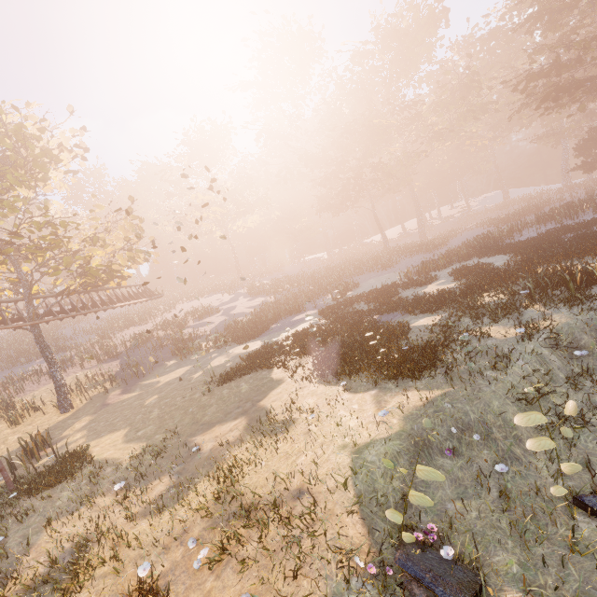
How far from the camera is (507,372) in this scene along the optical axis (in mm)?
7594

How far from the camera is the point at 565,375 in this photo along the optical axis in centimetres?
809

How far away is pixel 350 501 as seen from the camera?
230 inches

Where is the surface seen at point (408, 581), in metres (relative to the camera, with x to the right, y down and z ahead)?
(1.67, 4.32, 4.55)

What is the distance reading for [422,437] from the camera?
689 cm

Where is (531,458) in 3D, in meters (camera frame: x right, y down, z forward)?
(4.80, 3.30, 6.15)

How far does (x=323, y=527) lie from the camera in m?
5.57

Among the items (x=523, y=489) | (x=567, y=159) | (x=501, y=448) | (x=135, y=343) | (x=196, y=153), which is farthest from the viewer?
(x=567, y=159)

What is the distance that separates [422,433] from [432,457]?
51 cm

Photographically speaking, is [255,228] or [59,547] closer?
[59,547]

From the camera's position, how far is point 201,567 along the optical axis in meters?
6.34

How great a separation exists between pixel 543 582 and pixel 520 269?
14569 mm

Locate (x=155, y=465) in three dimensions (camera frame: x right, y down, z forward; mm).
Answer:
(-4969, 5779, 10359)

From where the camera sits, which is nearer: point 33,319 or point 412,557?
point 412,557

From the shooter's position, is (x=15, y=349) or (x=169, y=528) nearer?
(x=169, y=528)

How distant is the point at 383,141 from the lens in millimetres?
48031

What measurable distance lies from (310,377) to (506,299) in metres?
8.38

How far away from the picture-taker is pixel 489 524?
5.29 meters

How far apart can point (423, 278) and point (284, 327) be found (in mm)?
11544

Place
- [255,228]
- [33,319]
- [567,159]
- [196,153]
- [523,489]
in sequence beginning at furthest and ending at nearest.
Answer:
[255,228] → [567,159] → [196,153] → [33,319] → [523,489]

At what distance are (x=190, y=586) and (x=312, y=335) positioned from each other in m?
12.9

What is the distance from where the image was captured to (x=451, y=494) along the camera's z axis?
6145mm

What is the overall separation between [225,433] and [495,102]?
54.0m
